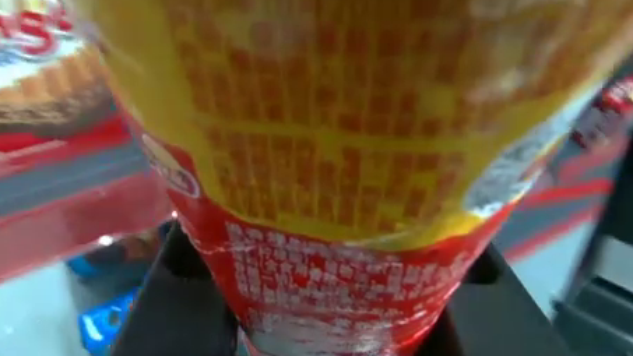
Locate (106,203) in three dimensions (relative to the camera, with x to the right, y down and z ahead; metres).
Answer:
(-0.128, 0.015, 0.270)

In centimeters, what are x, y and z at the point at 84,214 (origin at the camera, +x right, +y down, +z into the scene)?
(-13.9, 2.2, 26.4)

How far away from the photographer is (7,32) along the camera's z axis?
0.19 metres

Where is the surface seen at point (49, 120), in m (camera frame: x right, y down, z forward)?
(-0.147, -0.032, 0.240)

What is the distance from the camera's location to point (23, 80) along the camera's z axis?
0.703 feet

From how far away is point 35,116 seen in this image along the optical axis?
0.23 metres

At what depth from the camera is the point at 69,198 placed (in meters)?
0.26

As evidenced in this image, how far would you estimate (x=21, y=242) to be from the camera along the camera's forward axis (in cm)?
24.9

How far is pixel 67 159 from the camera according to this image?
26.6 cm

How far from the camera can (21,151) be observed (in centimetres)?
24.6

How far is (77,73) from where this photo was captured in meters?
0.23

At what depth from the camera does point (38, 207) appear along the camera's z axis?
0.25 meters
